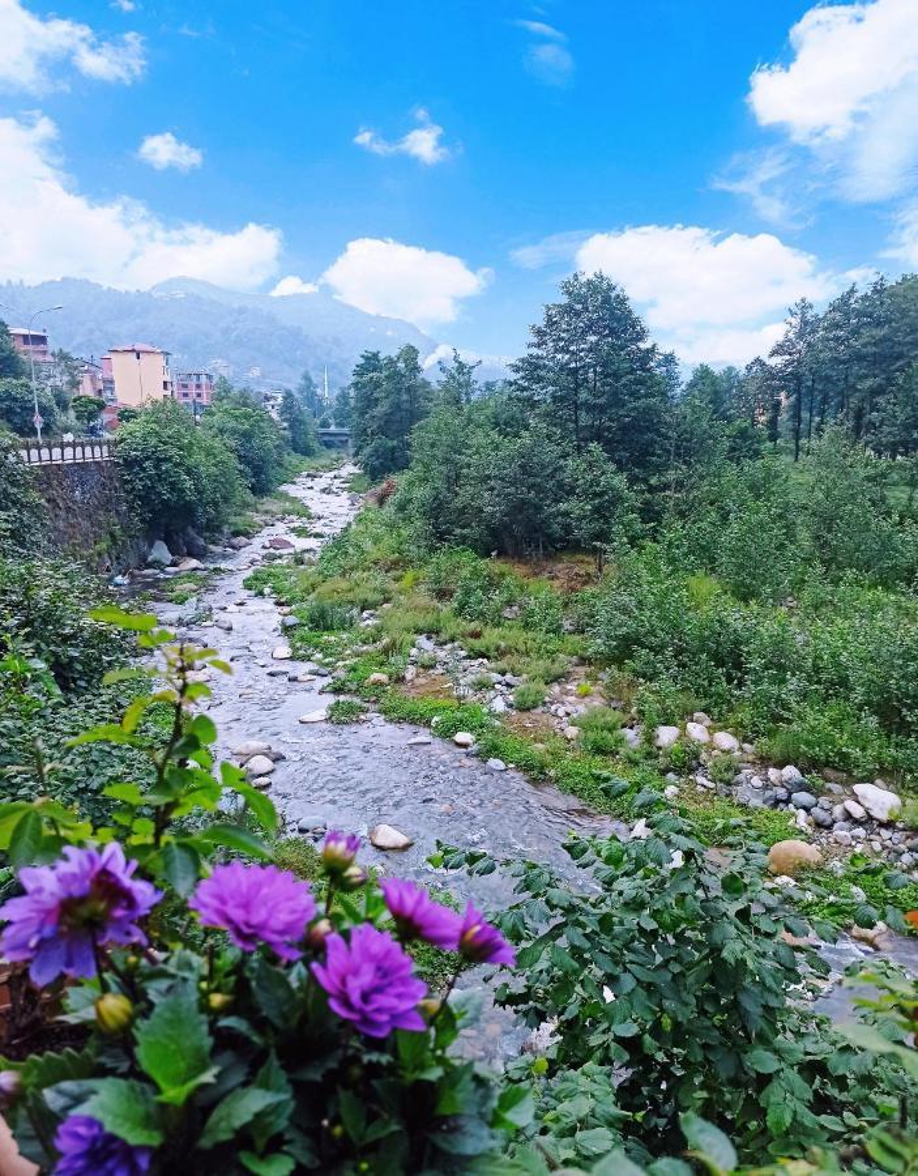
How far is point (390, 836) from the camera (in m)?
5.336
